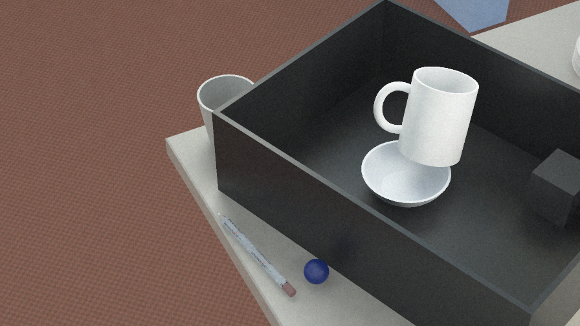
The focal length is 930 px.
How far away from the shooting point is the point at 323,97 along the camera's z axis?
1.16 meters

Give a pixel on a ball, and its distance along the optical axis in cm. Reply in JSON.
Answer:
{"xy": [316, 271], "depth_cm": 97.2}

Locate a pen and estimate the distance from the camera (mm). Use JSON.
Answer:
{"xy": [257, 256], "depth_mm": 1007}

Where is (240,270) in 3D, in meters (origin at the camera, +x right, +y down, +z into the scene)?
(-0.055, 0.118, 1.029)

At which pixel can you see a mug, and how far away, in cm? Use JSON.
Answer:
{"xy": [432, 115], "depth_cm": 102.2}

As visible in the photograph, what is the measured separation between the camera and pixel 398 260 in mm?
911

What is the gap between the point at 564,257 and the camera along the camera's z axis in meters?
1.01

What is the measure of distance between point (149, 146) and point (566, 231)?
160.9 centimetres

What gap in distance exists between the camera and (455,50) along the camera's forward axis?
3.686 feet

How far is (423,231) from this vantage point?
1039mm

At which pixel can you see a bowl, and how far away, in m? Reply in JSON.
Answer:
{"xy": [402, 177], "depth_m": 1.095}

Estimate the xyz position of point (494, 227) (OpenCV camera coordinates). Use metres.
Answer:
(0.228, 0.072, 1.043)

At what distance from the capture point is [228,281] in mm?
2161

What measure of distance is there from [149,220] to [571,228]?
4.658 feet

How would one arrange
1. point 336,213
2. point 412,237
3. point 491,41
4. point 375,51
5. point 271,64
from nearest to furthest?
point 412,237 < point 336,213 < point 375,51 < point 491,41 < point 271,64

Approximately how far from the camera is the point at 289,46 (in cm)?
280.3

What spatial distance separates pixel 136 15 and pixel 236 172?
198.5 centimetres

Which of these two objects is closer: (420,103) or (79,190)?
(420,103)

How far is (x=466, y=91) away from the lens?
1.06 meters

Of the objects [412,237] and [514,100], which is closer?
[412,237]

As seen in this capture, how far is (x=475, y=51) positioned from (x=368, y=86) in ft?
0.56
